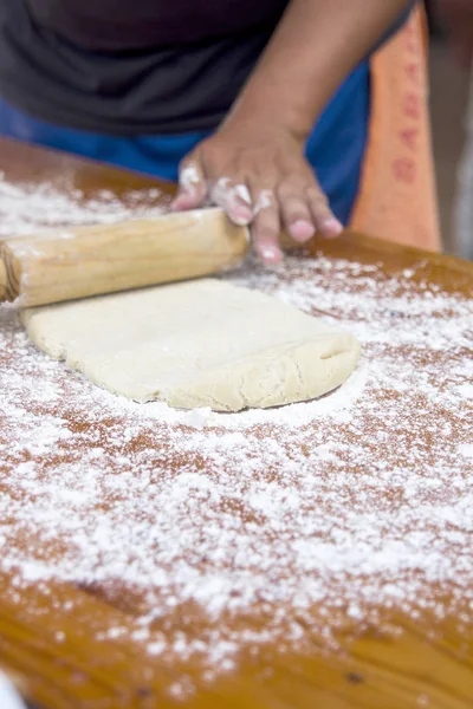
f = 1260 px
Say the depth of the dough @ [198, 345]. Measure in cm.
103.2 cm.
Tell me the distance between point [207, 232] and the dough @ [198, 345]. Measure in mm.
164 mm.
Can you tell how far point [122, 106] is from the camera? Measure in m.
1.410 m.
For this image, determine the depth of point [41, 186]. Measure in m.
1.377 m.
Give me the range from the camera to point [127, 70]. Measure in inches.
54.6 in.
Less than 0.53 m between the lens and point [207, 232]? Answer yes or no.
No.
